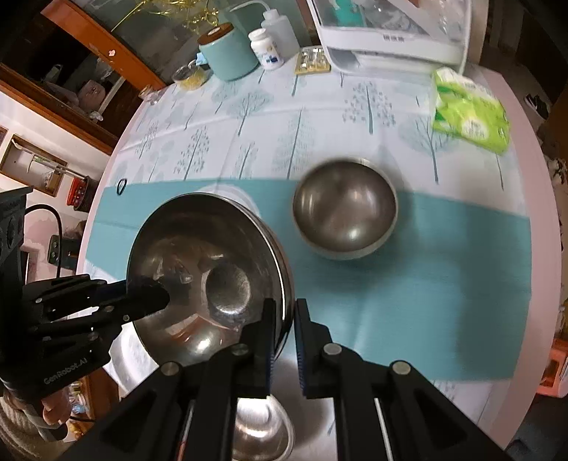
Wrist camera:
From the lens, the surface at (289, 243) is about 28 centimeters away.
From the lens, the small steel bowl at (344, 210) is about 24 centimeters away.
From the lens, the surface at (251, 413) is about 23 centimeters away.
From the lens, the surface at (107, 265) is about 42 centimeters away.
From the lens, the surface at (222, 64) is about 39 centimeters away.
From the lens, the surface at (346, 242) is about 22 centimeters away.
